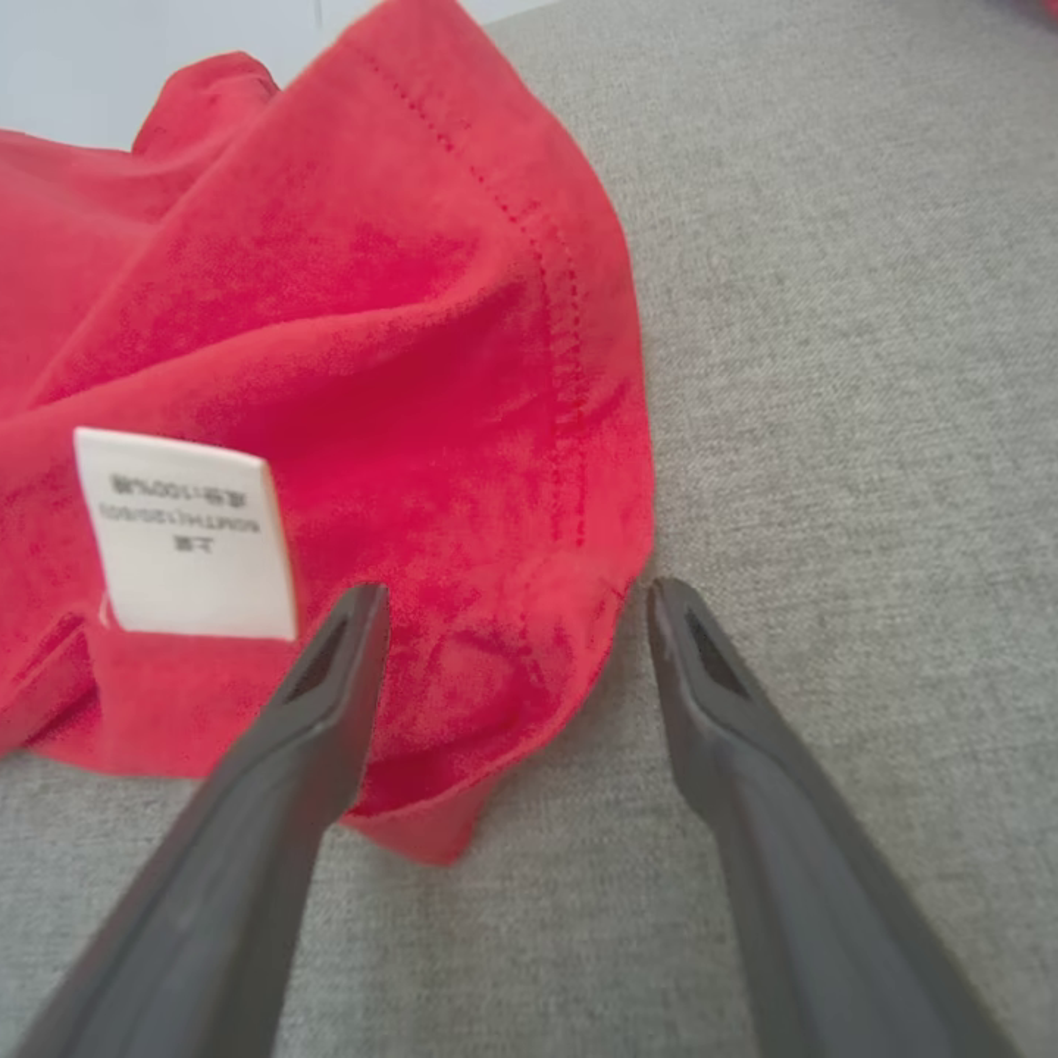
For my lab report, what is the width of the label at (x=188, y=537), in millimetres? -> 27 millimetres, roughly.
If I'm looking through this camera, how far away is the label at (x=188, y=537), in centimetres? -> 10.1 centimetres.
